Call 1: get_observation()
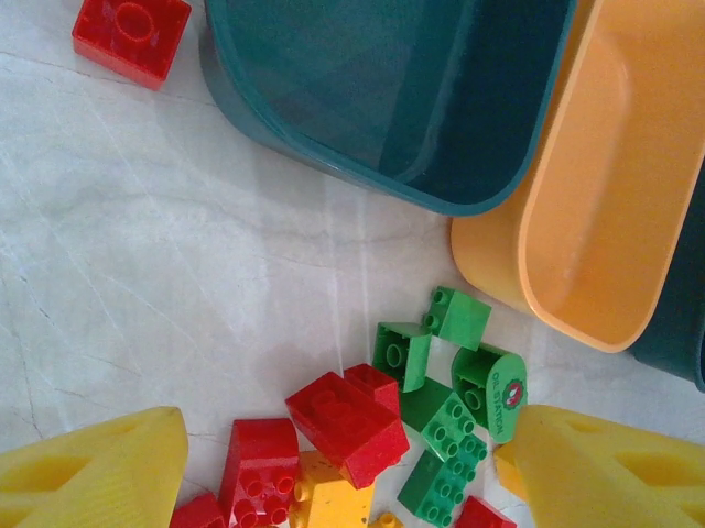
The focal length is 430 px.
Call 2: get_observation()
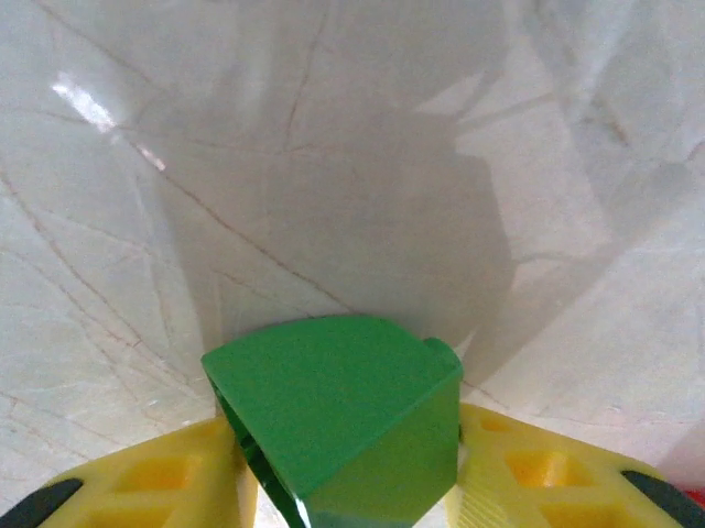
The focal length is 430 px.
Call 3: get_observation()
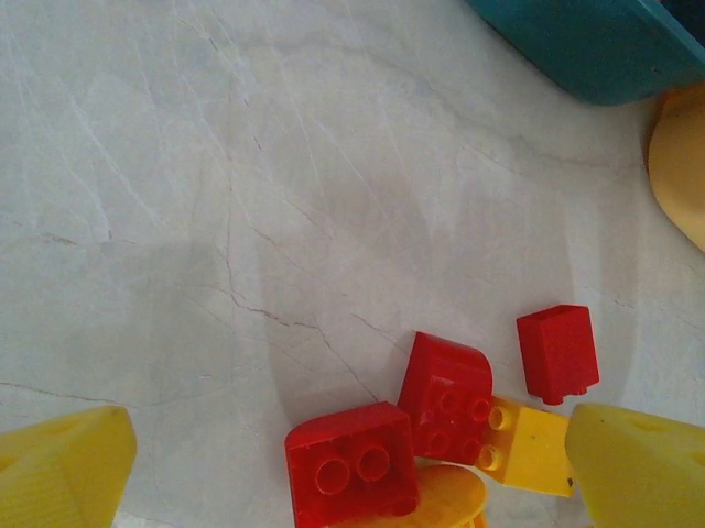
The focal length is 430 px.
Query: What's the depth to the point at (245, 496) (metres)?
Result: 0.161 meters.
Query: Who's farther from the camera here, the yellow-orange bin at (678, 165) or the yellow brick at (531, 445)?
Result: The yellow-orange bin.
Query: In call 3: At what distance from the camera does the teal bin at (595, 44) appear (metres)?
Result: 0.177 meters.
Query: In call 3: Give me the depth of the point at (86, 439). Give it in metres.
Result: 0.077 meters.
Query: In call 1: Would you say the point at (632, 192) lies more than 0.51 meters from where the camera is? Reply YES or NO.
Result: NO.
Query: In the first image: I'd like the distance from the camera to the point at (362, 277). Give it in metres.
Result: 0.249 meters.
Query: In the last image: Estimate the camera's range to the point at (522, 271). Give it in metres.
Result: 0.211 meters.
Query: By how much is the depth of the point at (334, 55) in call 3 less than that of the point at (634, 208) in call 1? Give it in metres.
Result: 0.145 meters.
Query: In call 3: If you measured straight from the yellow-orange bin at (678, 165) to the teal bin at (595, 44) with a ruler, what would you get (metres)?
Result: 0.091 meters.
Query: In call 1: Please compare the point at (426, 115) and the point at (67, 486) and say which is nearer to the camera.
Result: The point at (67, 486).
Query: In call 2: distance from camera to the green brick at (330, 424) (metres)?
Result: 0.063 meters.
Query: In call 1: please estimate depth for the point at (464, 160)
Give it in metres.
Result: 0.237 meters.
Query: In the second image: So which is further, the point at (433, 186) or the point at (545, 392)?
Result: The point at (545, 392).
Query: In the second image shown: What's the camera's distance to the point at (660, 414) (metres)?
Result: 0.099 meters.
